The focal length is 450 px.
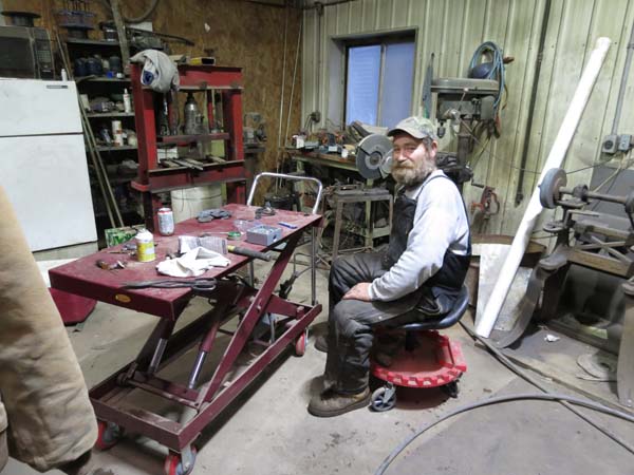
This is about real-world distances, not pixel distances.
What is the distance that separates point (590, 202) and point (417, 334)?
4.47 feet

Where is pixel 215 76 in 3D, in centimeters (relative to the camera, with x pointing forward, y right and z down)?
(287, -65, -102)

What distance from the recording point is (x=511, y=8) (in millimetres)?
3332

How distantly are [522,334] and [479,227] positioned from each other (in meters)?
1.31

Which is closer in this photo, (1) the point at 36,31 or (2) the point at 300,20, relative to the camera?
(1) the point at 36,31

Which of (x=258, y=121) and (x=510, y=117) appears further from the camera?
(x=258, y=121)

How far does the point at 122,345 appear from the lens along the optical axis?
2619 millimetres

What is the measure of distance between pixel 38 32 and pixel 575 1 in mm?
3811

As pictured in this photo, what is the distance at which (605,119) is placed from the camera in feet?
9.56

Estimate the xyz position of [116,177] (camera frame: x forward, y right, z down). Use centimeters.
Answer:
(417, -185, -55)

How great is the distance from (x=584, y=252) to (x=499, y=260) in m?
0.53

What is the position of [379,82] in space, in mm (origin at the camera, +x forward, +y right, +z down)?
(4742, 660, -1625)

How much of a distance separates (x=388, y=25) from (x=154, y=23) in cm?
224

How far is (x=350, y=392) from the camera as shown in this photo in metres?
2.06

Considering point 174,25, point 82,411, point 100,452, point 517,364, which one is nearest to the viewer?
point 82,411

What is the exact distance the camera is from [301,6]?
17.0 feet

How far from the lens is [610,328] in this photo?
9.11 feet

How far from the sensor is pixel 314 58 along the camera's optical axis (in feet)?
17.0

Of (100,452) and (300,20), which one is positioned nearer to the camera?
(100,452)

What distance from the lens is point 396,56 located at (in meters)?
4.50

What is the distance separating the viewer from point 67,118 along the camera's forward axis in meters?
3.50

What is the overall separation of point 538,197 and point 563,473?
1583 millimetres

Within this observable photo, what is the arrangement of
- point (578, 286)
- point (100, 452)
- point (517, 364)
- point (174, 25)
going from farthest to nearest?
1. point (174, 25)
2. point (578, 286)
3. point (517, 364)
4. point (100, 452)
